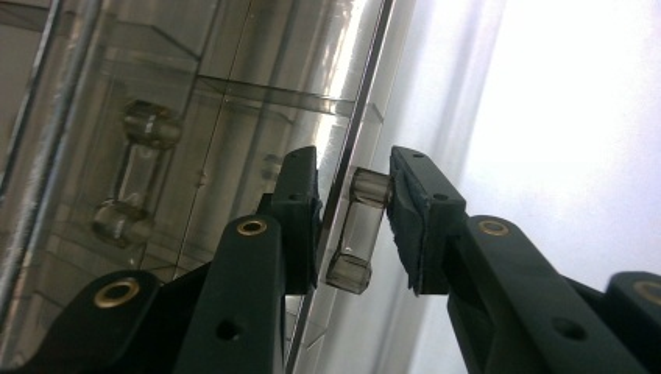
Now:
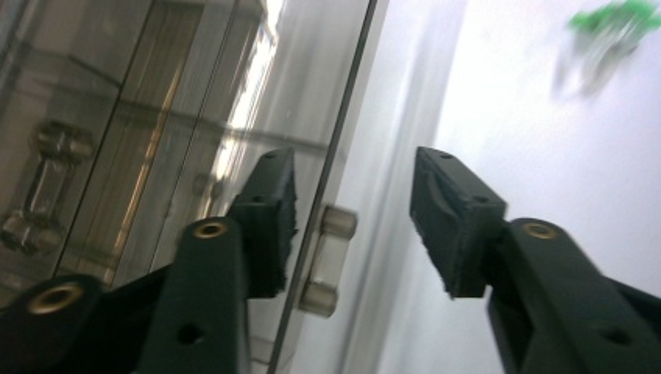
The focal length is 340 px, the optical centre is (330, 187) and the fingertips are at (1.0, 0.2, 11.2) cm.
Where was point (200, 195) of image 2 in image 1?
[268, 178]
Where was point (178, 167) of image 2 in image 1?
[249, 148]
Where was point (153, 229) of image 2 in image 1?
[222, 216]
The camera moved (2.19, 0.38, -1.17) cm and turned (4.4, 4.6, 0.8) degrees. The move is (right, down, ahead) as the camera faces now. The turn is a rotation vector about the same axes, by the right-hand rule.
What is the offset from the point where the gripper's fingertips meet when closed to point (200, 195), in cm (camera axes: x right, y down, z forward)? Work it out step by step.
Same point in image 1: (268, 178)
Lens distortion: small
With the camera's turn undone = (268, 178) rotated by (-4.4, -4.6, -0.8) degrees = (239, 205)
Disparity in x = 239 - 200 = 39 px
Pixels from centre = 239 - 330 = -91 px
Depth = (focal length * move right - pixels from centre * move ahead) / disparity = (340 * 2.19 - (-91) * (-1.17)) / 39 = (744.6 - 106.47) / 39 = 638.13 / 39 = 16.4 cm
Right of the camera = (x - centre x) * depth / focal length = (200 - 330) * 16.4 / 340 = -6.3 cm
Down from the camera = (y - centre y) * depth / focal length = (195 - 187) * 16.4 / 340 = 0.4 cm
Offset = (right, down, depth) - fingertips = (-6.3, 0.4, 16.4) - (1.0, 0.2, 11.2) = (-7.3, 0.2, 5.2) cm
Between the fingers? no
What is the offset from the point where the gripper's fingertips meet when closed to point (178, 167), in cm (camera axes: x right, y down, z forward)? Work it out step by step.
Same point in image 1: (249, 148)
Lens distortion: small
With the camera's turn undone = (249, 148) rotated by (-4.4, -4.6, -0.8) degrees = (220, 175)
Disparity in x = 220 - 178 = 42 px
Pixels from centre = 220 - 330 = -110 px
Depth = (focal length * move right - pixels from centre * move ahead) / disparity = (340 * 2.19 - (-110) * (-1.17)) / 42 = (744.6 - 128.7) / 42 = 615.9 / 42 = 14.7 cm
Right of the camera = (x - centre x) * depth / focal length = (178 - 330) * 14.7 / 340 = -6.6 cm
Down from the camera = (y - centre y) * depth / focal length = (167 - 187) * 14.7 / 340 = -0.9 cm
Offset = (right, down, depth) - fingertips = (-6.6, -0.9, 14.7) - (1.0, 0.2, 11.2) = (-7.6, -1.1, 3.5) cm
Between the fingers? no
